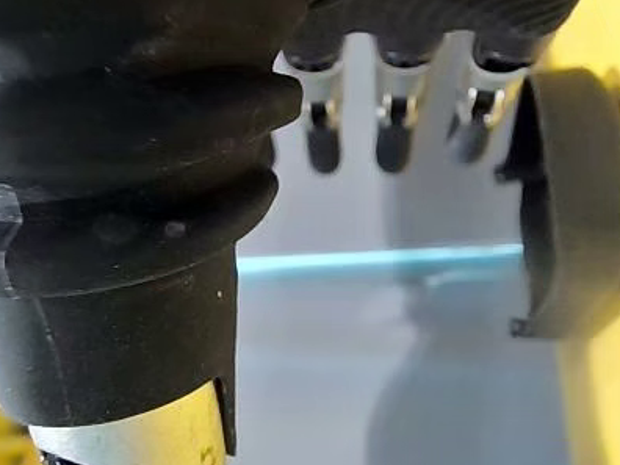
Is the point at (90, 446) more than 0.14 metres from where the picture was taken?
no
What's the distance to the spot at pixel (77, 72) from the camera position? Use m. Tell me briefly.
Its depth is about 0.049 metres.
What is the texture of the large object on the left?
It has thick, rounded ridges around it, with a smoother band below.
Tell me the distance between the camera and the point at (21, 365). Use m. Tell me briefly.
0.070 metres, roughly.
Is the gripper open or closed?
It looks open.
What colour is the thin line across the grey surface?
The thin line is light blue-green.
